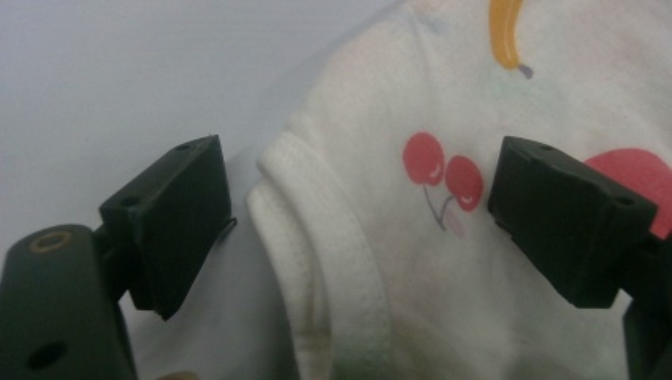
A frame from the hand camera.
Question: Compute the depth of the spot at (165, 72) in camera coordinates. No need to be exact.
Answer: 107 mm

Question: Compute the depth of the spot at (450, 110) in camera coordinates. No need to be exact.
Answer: 94 mm

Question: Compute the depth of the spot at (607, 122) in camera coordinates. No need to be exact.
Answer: 100 mm

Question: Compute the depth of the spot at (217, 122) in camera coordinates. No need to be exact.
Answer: 105 mm

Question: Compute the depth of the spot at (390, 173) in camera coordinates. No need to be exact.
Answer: 76 mm

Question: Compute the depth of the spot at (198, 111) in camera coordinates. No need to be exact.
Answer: 105 mm

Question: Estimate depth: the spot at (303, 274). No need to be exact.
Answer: 70 mm

